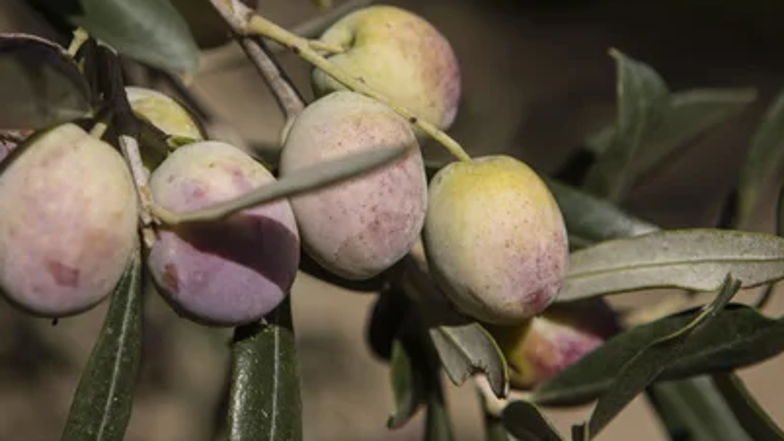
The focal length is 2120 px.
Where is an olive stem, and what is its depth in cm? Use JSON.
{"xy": [348, 79], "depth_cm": 26.9}
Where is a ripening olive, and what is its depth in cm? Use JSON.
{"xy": [59, 223], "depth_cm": 24.2}
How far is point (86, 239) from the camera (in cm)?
24.3
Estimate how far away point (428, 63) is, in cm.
28.1
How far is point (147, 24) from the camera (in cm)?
24.7
